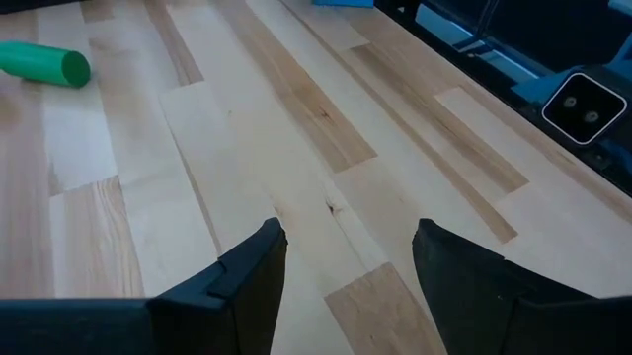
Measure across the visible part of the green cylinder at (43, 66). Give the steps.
Actual size ≈ 2.9 cm
Edges: (41, 81), (47, 47)
Size in pixels = √((47 − 41)² + (81 − 47)²) = 35 px
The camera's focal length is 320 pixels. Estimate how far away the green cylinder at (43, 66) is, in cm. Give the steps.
Depth = focal length × actual size / size in pixels = 320 × 2.9 / 35 = 26.5 cm
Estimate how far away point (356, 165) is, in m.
0.240
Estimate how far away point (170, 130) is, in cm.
25.5
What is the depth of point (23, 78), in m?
0.287
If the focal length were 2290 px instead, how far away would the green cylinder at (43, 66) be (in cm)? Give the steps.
Depth = focal length × actual size / size in pixels = 2290 × 2.9 / 35 = 189.7 cm
